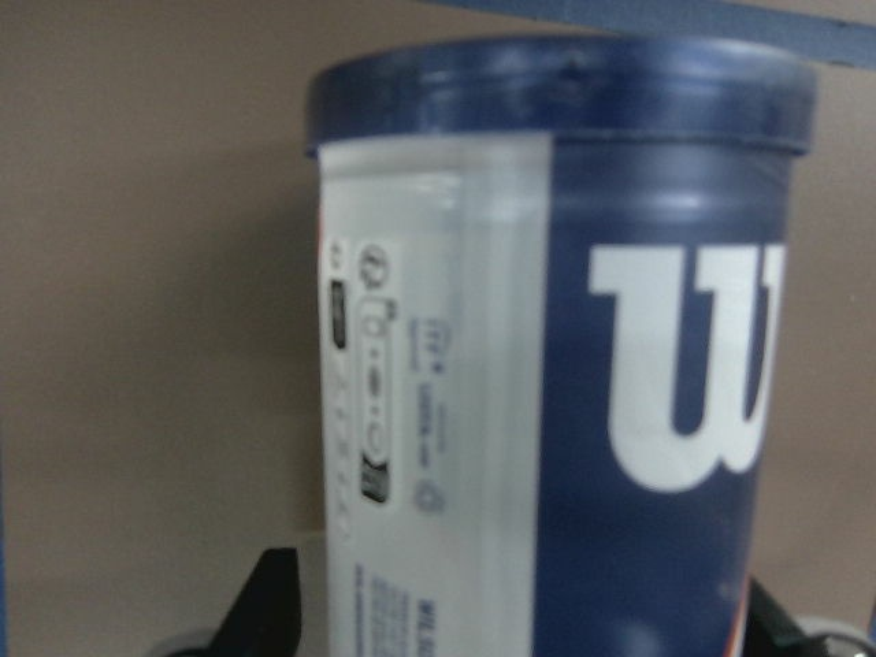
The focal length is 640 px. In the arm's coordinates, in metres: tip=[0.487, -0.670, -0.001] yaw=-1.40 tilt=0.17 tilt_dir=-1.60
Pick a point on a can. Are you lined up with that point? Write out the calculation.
Can: at (552, 211)
Going straight down, the gripper lands at: (488, 559)
Gap right in the image ≈ -0.007 m (as if seen from straight overhead; perspective puts the point's pixel right of the landing spot)
Gap up in the image ≈ 0.083 m
Image right, in the arm's axes = (cos(yaw), sin(yaw)) = (cos(-1.40), sin(-1.40)) = (0.170, -0.985)
Image up, in the arm's axes = (-sin(yaw), cos(yaw)) = (0.985, 0.170)
Move = gap right * image right + gap up * image up = -0.007 * (0.170, -0.985) + 0.083 * (0.985, 0.170) = (0.081, 0.021) m
Target = tip + move = (0.487, -0.670) + (0.081, 0.021) = (0.568, -0.649) m
Distance to move = sqrt(0.081^2 + 0.021^2) = 0.084 m
Lined up (within 0.02 m)? 0.084 >= 0.02, so no
